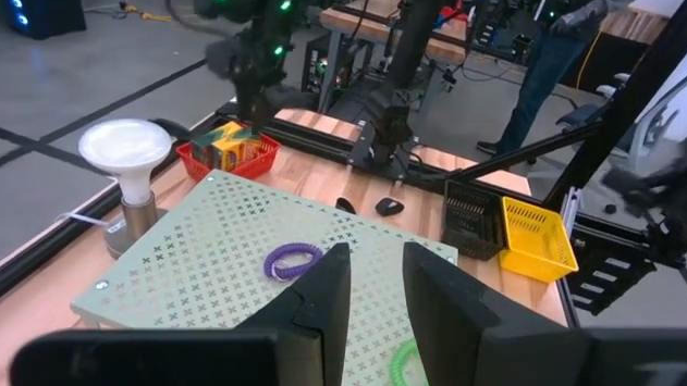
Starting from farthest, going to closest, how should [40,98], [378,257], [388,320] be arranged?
[40,98] → [378,257] → [388,320]

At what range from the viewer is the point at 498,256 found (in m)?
0.623

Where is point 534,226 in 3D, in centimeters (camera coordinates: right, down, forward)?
(37.3, 6.6, 68.2)

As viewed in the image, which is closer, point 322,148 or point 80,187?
point 322,148

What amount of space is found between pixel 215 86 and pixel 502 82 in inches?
128.79

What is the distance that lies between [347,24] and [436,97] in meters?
1.875

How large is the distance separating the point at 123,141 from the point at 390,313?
35.0 cm

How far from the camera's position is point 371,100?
676 millimetres

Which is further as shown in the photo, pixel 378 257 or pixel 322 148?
pixel 322 148

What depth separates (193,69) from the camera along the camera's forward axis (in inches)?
117.60

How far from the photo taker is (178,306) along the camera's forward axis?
30.0 centimetres

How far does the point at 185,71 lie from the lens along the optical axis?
2923 millimetres

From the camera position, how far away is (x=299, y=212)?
1.371 ft

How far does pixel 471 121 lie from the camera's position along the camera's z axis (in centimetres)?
317.9

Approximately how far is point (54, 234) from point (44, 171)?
168.3cm

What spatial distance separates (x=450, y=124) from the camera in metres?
3.032

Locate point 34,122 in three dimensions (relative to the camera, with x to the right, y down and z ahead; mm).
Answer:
(-1772, -406, 2021)
